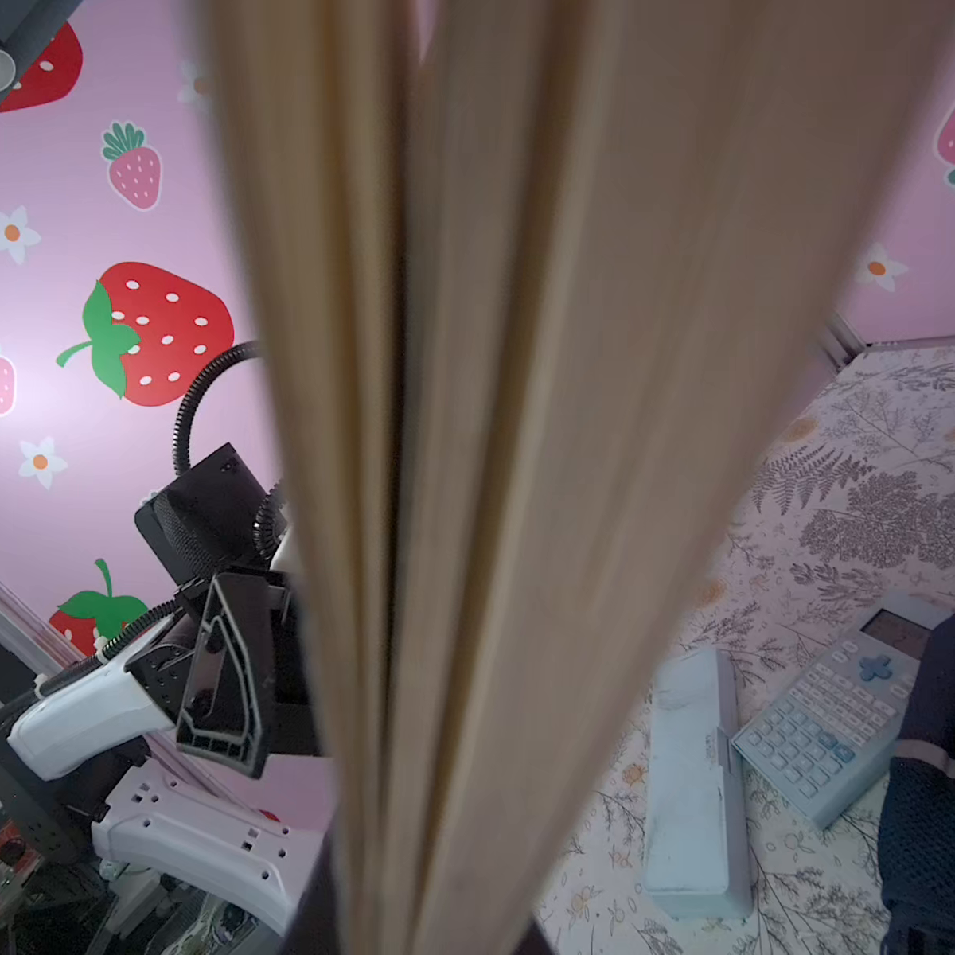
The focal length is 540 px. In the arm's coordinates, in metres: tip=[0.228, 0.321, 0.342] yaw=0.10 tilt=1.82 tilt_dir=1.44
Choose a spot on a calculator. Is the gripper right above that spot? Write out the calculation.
Calculator: at (836, 718)
Spot straight below the gripper: below the picture
Error right in the picture ≈ 0.120 m
Error up in the picture ≈ 0.251 m
Picture right, in the arm's axes = (cos(yaw), sin(yaw)) = (cos(0.10), sin(0.10)) = (0.995, 0.100)
Picture up, in the arm's axes = (-sin(yaw), cos(yaw)) = (-0.100, 0.995)
Move = error right × picture right + error up × picture up = 0.120 × (0.995, 0.100) + 0.251 × (-0.100, 0.995) = (0.094, 0.262) m
Goal = tip + move = (0.228, 0.321) + (0.094, 0.262) = (0.322, 0.583) m
Distance to move = √(0.094² + 0.262²) = 0.278 m
Lined up (within 0.02 m)? 0.278 ≥ 0.02, so no
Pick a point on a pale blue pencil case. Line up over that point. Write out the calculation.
Pale blue pencil case: at (688, 785)
Spot straight below the gripper: below the picture
Error right in the picture ≈ 0.014 m
Error up in the picture ≈ 0.280 m
Picture right, in the arm's axes = (cos(yaw), sin(yaw)) = (cos(0.10), sin(0.10)) = (0.995, 0.100)
Picture up, in the arm's axes = (-sin(yaw), cos(yaw)) = (-0.100, 0.995)
Move = error right × picture right + error up × picture up = 0.014 × (0.995, 0.100) + 0.280 × (-0.100, 0.995) = (-0.014, 0.280) m
Goal = tip + move = (0.228, 0.321) + (-0.014, 0.280) = (0.214, 0.601) m
Distance to move = √((-0.014)² + 0.280²) = 0.280 m
Lined up already (within 0.02 m)? 0.280 ≥ 0.02, so no
